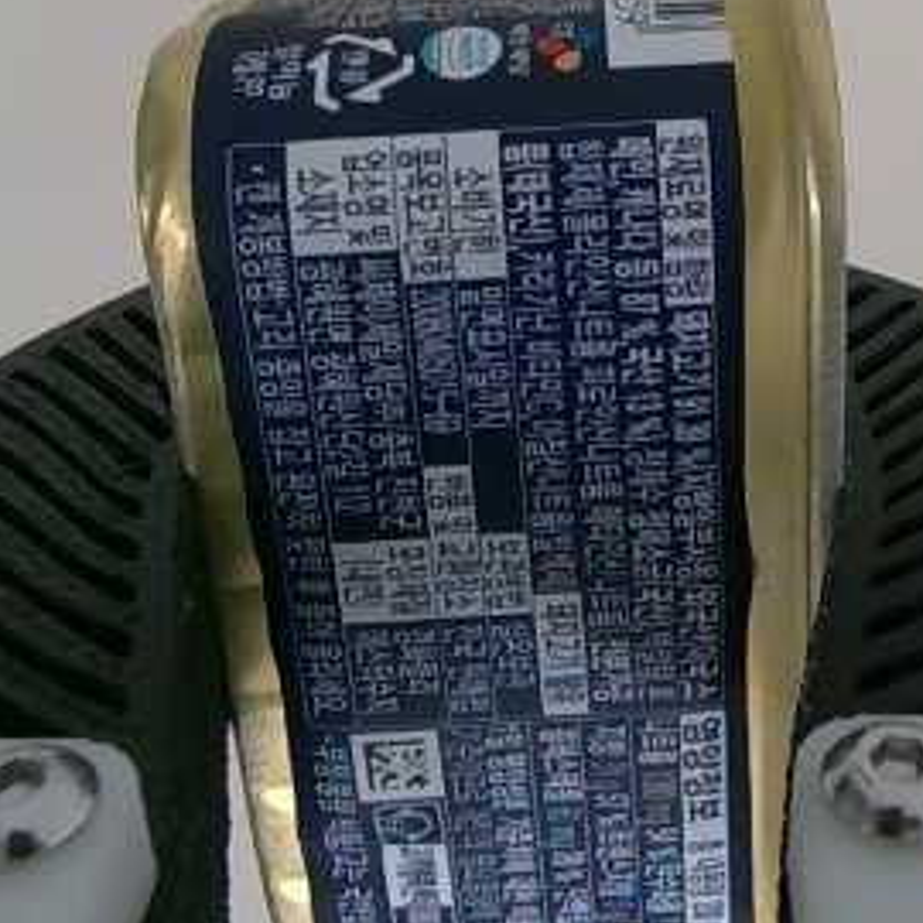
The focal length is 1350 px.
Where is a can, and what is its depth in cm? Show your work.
Location: (493, 241)
Edges: (203, 506), (839, 444)
Span in pixels = sqrt((839 - 203)^2 + (506 - 444)^2) = 639 px
True span ≈ 4.5 cm
Depth = focal length * true span / span in pixels = 1350 * 4.5 / 639 = 9.5 cm
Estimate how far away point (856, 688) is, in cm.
7.7
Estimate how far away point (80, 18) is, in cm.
26.8
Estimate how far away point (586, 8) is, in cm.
9.3
